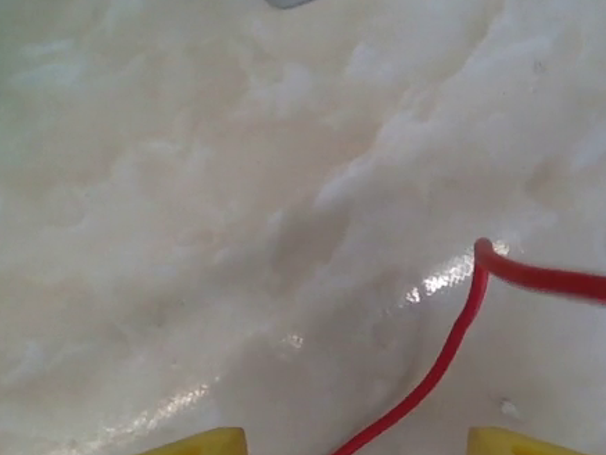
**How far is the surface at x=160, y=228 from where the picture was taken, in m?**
The surface at x=160, y=228 sits about 0.143 metres away.

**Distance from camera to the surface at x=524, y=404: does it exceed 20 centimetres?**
No

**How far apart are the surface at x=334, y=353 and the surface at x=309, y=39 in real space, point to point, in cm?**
Looks like 8.2 centimetres.

